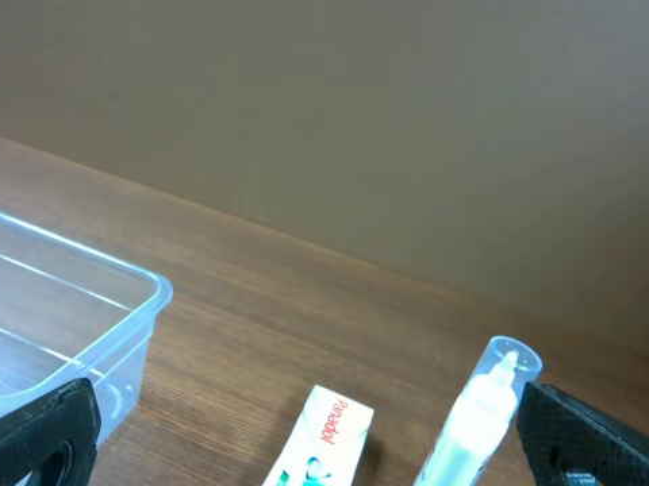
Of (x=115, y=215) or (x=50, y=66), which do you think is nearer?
(x=115, y=215)

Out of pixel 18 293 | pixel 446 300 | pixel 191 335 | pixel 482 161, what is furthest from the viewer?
pixel 446 300

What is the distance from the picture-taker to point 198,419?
32.0 cm

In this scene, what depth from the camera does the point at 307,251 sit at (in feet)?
2.037

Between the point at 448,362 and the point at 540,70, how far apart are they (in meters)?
0.346

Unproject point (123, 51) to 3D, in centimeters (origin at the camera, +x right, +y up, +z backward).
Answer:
(-27.8, 26.5, -59.9)

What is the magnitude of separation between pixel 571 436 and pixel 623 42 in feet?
1.784

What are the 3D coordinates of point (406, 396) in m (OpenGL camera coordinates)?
(0.075, -0.141, -0.405)

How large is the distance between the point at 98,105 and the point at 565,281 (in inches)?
27.82

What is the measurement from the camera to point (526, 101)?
0.515 m

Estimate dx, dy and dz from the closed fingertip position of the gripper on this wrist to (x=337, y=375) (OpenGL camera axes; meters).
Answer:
(0.013, -0.088, -0.309)

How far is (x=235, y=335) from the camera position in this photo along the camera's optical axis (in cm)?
41.8

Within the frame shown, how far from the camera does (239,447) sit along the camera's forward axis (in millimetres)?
307

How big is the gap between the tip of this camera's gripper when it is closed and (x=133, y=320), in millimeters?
182

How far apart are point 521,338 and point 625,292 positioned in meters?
0.158

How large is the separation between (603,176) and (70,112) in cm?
74.0

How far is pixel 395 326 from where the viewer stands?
0.509m

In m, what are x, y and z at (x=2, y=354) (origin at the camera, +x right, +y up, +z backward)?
(-0.242, -0.084, -0.323)

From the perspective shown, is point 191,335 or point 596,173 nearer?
point 191,335

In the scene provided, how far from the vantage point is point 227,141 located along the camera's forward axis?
0.616m

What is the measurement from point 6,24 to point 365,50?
0.524m

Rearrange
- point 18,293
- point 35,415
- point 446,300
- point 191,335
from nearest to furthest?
point 35,415 < point 18,293 < point 191,335 < point 446,300

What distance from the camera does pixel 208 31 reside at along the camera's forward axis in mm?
563

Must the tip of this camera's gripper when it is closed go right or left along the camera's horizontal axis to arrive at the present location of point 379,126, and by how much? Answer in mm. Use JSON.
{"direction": "right", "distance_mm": 71}

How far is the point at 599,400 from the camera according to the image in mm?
481

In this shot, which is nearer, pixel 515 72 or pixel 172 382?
pixel 172 382

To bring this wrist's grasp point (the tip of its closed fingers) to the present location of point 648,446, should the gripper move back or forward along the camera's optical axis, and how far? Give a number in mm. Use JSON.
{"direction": "back", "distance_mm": 29}
